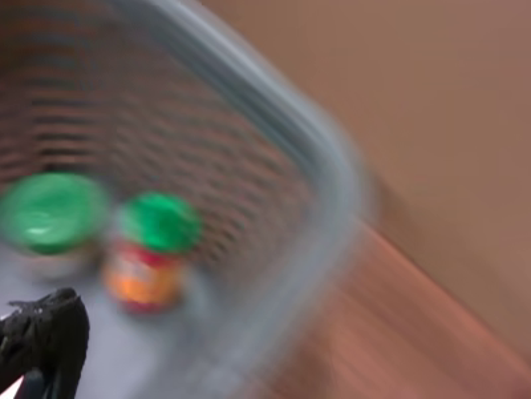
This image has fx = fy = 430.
If you walked around to the far side and faced the camera, would the lid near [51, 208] be on your right or left relative to the jar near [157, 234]?
Right.
To tow the lid farther from the jar, which way should the robot drag it, right or left?
Left.
